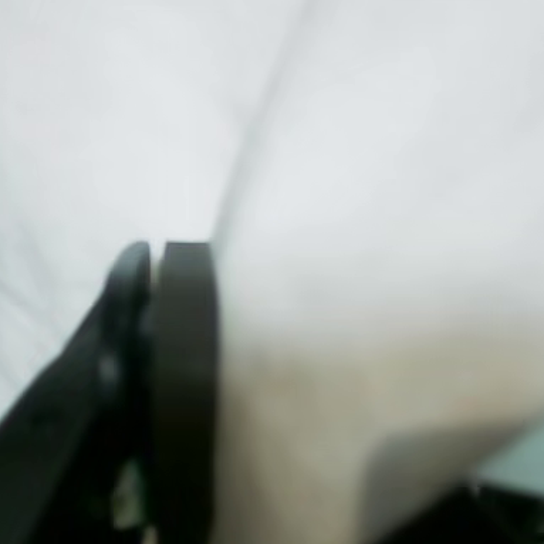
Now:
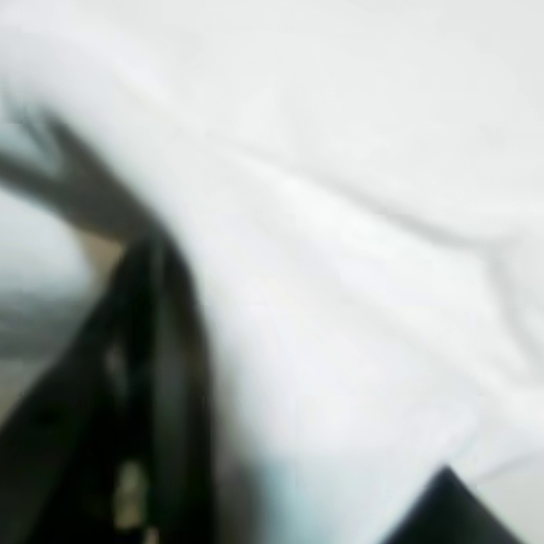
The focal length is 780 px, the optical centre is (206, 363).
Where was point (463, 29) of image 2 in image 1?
out of view
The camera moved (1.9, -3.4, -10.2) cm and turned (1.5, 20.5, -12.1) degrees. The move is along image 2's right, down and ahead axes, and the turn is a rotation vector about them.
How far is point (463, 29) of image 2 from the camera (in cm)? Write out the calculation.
Same point in image 1: out of view, so can't triangulate
Depth by eye ≈ 15.2 cm
